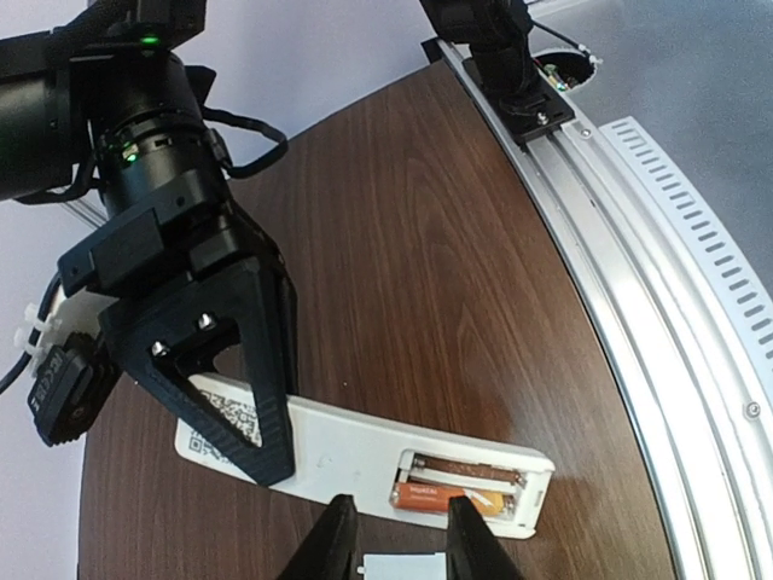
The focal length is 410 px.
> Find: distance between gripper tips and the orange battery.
4.5 cm.
